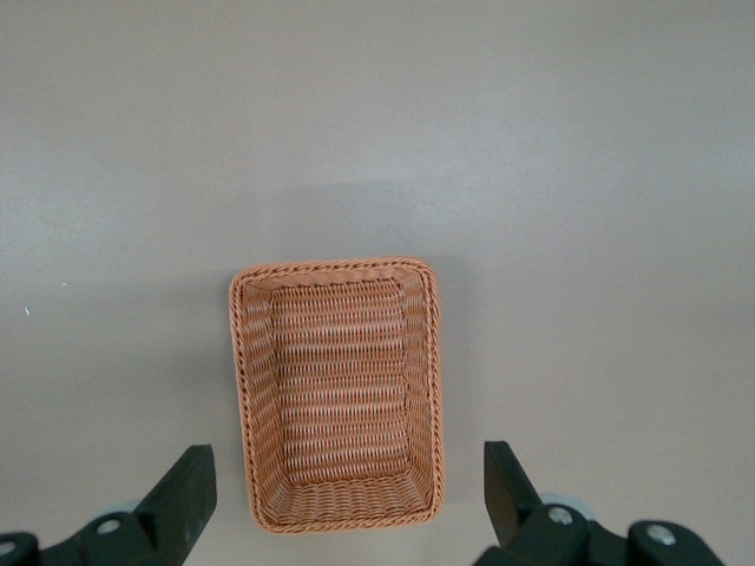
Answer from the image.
| the basket real width | 0.243 m |
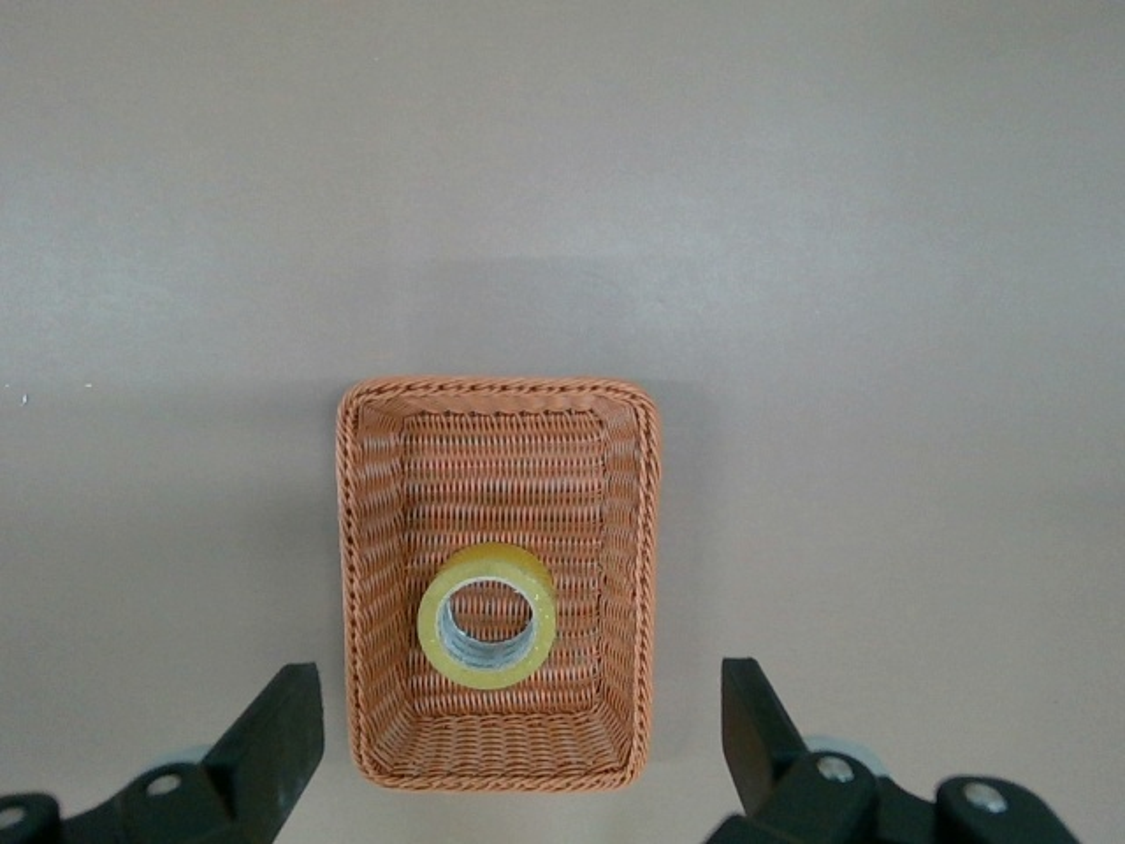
| the tape real width | 0.109 m |
